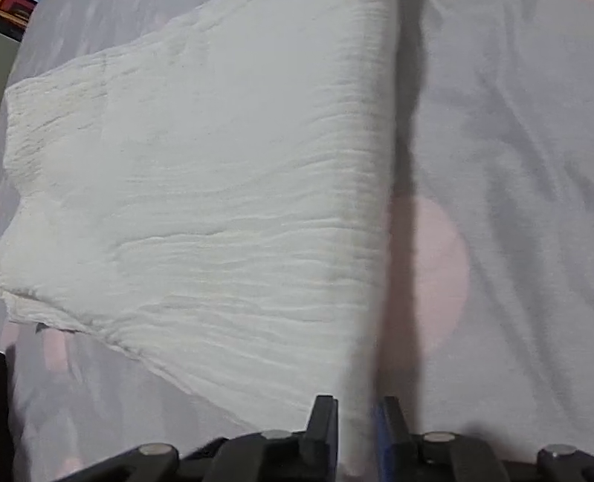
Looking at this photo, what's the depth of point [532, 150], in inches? Seen from the camera, point [532, 150] lies at a depth of 7.3 in.
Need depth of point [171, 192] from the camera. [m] The estimated depth of point [171, 192] from the camera is 0.305 m.
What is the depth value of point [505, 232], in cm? Point [505, 232] appears at a camera distance of 18.3 cm.
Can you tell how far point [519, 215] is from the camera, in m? The camera is separated from point [519, 215] by 0.182 m.
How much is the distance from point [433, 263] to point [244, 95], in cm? The straight-line distance between point [433, 263] and point [244, 95] is 14.4 cm.
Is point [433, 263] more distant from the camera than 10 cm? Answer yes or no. Yes.
